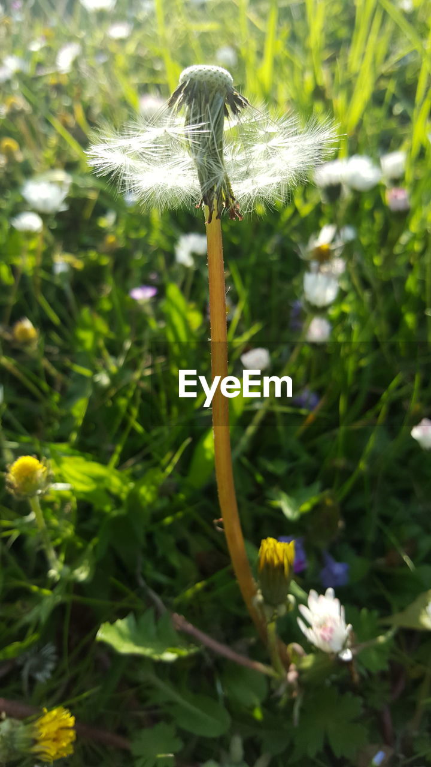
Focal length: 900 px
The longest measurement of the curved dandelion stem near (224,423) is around 8.7 cm.
